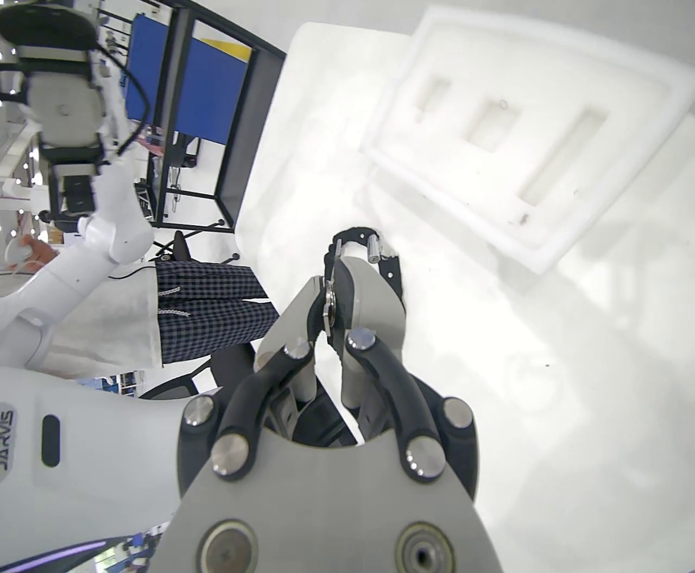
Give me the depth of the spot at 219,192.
1393 mm
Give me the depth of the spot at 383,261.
410 mm
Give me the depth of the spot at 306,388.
85 mm
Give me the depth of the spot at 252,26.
1956 mm
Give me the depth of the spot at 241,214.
797 mm
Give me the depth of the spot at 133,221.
502 mm
